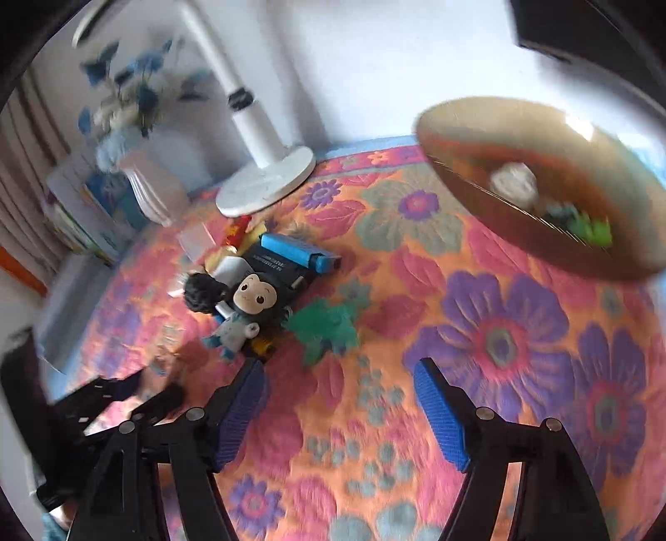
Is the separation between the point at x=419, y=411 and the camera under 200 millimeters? Yes.
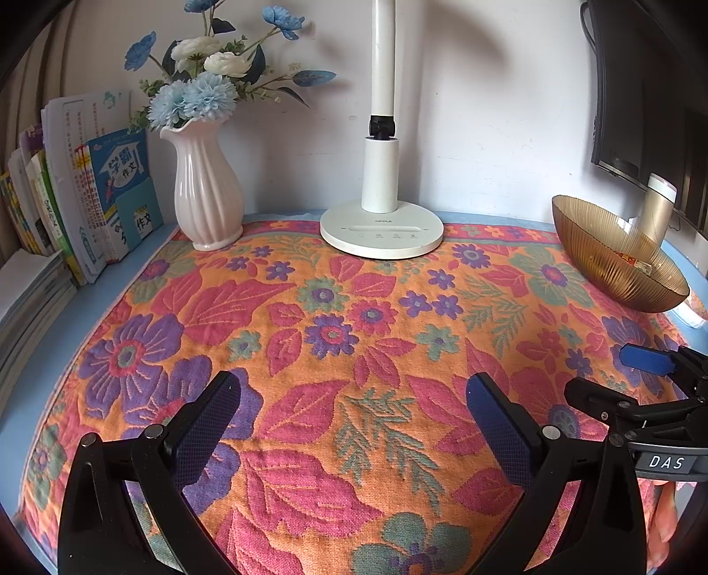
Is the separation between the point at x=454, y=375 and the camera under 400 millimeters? Yes.
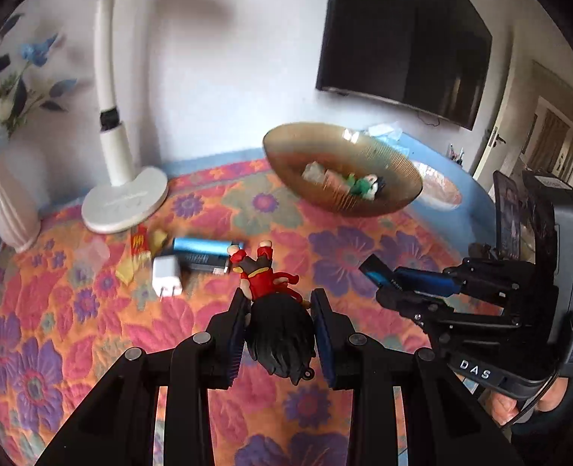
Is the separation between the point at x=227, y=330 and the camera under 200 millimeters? Yes.
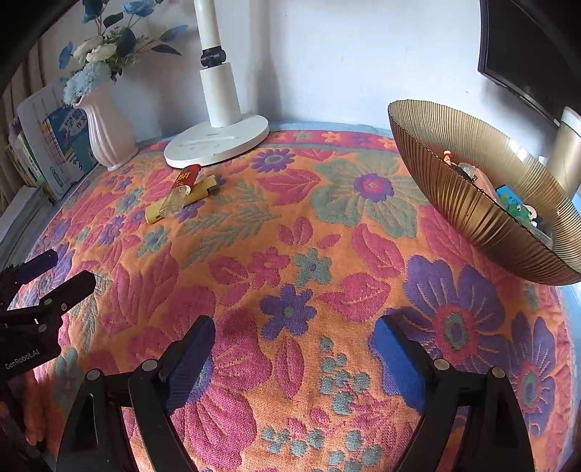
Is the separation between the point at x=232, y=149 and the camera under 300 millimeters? Yes.
